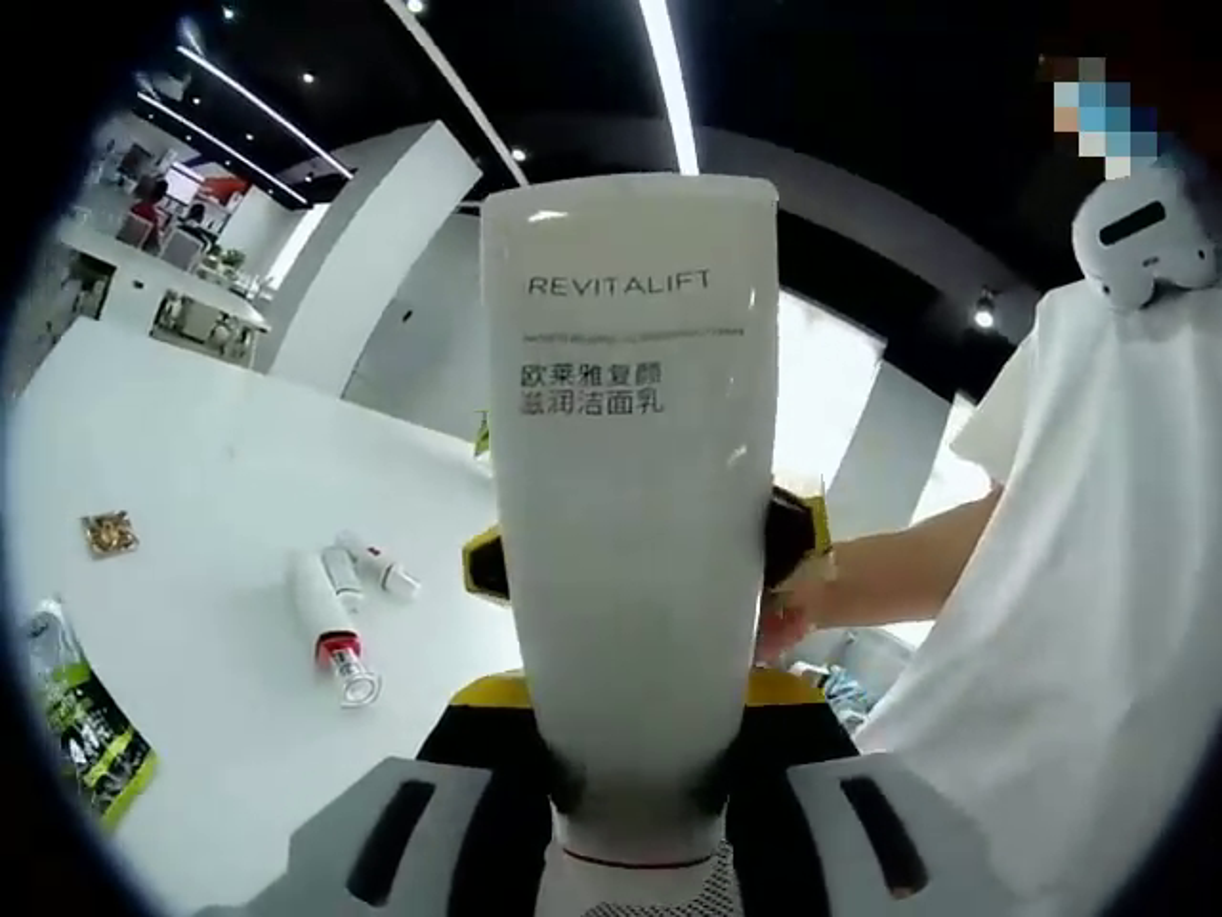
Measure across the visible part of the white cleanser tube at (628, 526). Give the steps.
Real size ≈ 4.0 cm
Opposite edges: (503, 529), (760, 524)
Size in pixels = sqrt((760 - 503)^2 + (529 - 524)^2) = 257 px
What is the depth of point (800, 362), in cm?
256.0
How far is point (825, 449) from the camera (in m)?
2.477
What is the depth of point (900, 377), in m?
2.405
